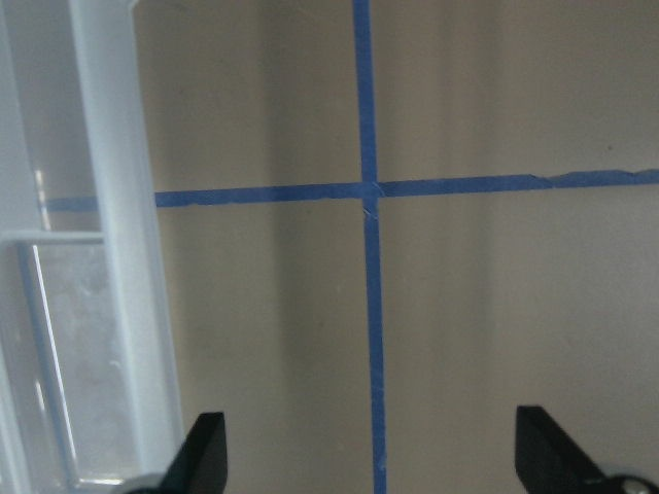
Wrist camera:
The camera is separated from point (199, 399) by 14 in.
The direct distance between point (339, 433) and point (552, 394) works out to 6 in.
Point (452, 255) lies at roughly 12 in from the camera.
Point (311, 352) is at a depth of 13 in.
